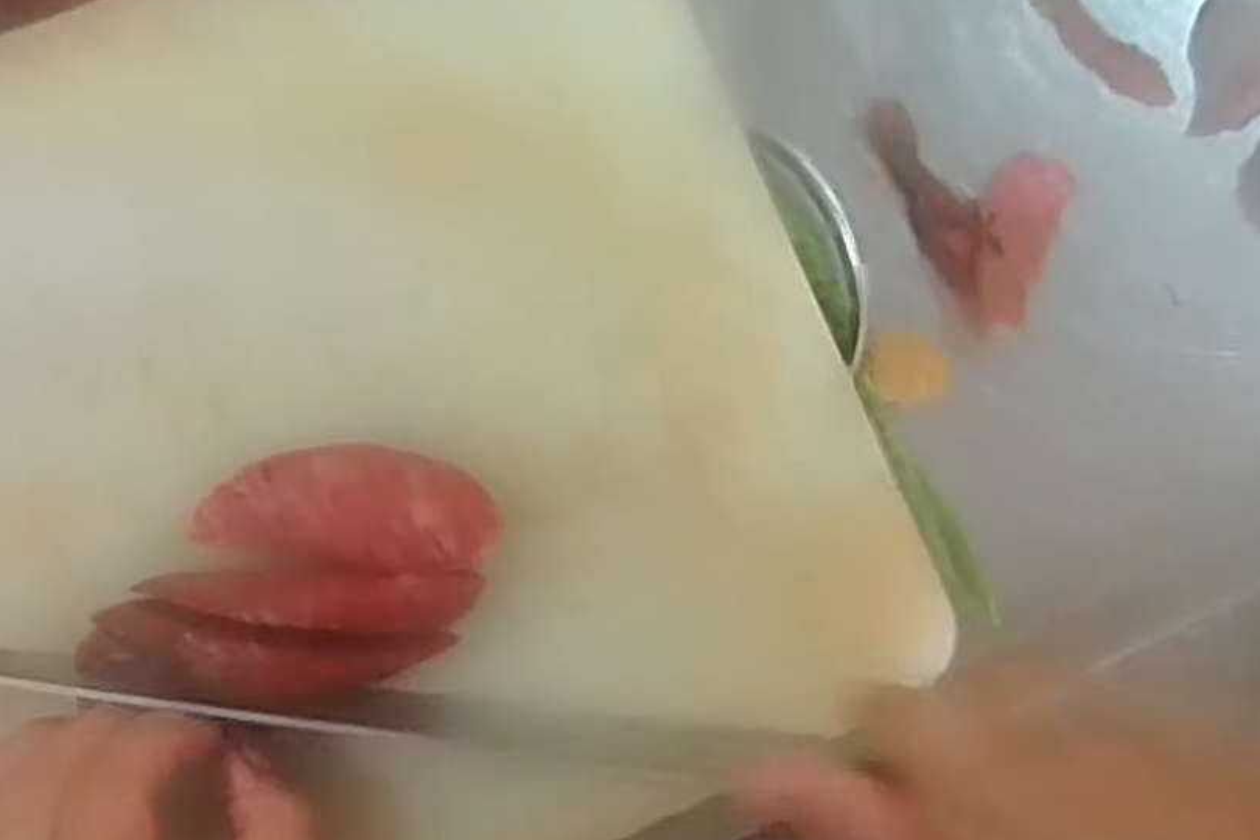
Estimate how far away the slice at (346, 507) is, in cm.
34.2
